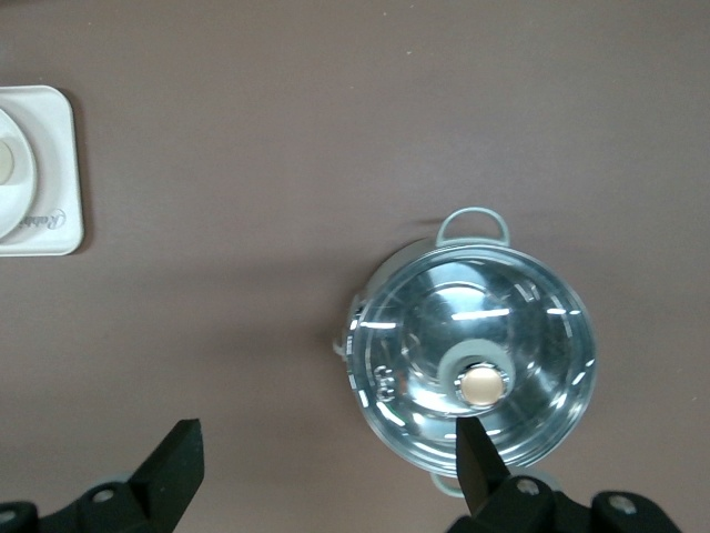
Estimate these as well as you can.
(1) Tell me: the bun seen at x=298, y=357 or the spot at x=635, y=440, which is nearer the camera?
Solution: Bun not visible.
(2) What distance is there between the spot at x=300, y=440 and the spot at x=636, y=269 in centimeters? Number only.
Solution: 49.3
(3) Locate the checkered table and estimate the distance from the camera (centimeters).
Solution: No checkered table visible.
